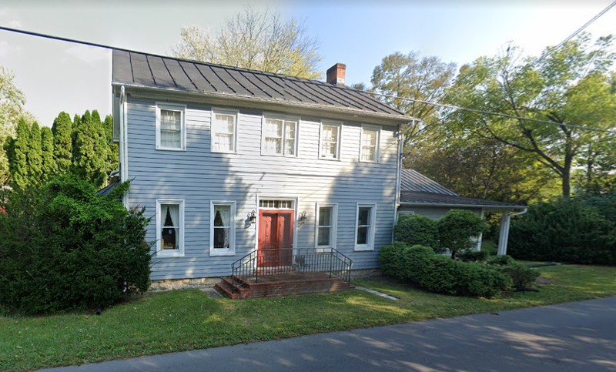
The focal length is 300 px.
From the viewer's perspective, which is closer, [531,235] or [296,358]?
[296,358]

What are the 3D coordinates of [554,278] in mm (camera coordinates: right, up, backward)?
(9754, -3652, -11688)

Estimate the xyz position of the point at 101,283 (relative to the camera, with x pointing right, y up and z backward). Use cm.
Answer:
(-480, -225, -687)

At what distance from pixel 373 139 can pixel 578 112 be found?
623 inches

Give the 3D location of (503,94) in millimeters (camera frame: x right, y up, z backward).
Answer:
(13687, 6425, -20734)

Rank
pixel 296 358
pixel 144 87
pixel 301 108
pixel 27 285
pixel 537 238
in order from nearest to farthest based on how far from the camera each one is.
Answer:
pixel 296 358
pixel 27 285
pixel 144 87
pixel 301 108
pixel 537 238

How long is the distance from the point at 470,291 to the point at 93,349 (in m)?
9.40

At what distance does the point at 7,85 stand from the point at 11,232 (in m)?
26.1

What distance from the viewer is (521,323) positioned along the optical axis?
6906mm

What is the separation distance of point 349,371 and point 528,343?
3851 millimetres

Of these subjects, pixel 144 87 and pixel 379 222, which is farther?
pixel 379 222

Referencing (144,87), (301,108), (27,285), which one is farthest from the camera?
(301,108)

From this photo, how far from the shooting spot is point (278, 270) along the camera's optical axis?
9.83 m

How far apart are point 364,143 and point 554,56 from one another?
17.4 meters

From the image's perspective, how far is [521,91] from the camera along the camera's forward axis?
66.0 feet

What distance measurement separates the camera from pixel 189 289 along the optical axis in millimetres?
8938

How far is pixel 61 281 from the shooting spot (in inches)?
261

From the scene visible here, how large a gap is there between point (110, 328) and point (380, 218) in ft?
30.0

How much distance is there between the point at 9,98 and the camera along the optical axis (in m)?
24.2

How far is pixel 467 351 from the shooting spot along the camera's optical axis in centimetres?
539

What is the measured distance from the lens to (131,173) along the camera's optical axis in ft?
27.8

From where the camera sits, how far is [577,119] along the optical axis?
60.2 ft
